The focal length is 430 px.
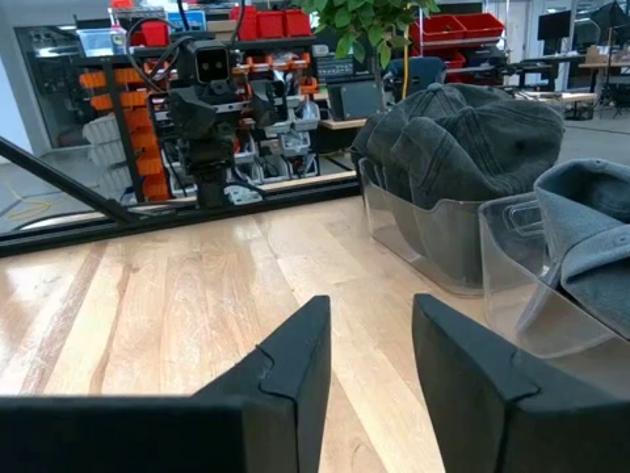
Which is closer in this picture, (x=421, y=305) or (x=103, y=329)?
(x=421, y=305)

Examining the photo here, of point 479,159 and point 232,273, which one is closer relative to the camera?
point 479,159

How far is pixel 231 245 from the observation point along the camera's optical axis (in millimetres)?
635

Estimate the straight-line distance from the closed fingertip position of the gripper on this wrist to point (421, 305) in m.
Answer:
0.018

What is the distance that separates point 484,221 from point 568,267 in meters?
0.148

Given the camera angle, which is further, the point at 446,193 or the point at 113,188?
the point at 113,188

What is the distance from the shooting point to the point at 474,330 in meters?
0.079

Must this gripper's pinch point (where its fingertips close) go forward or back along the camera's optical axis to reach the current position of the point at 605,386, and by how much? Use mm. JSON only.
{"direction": "forward", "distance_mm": 136}

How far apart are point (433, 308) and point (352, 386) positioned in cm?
25.9

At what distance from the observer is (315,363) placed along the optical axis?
73mm

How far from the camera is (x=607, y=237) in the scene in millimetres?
217

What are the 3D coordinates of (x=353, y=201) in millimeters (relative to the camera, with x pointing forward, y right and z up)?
(769, 71, 63)

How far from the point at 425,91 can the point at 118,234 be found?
53.8cm

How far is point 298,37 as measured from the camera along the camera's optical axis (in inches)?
93.42

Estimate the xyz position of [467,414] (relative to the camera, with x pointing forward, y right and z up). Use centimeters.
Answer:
(7.0, 2.6, -3.0)

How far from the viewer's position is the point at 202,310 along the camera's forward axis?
18.30 inches

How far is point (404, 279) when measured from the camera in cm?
48.3

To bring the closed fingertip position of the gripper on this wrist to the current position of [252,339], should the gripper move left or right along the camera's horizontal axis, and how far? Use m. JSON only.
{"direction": "left", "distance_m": 0.073}

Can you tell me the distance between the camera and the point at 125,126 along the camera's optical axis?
2617 mm

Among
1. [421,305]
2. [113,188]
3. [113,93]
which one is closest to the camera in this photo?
[421,305]

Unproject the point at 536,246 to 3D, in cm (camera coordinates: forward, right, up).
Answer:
(36.3, 19.5, -0.9)

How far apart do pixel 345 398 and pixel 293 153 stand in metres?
2.321

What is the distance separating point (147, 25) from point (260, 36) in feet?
1.980

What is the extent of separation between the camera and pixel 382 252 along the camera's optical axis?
0.554 meters

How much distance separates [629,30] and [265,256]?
5.136m

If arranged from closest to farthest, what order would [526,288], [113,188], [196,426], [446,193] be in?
[196,426] < [526,288] < [446,193] < [113,188]

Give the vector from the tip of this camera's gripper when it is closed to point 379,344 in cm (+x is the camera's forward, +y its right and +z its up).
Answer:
(26.6, 4.5, -7.8)
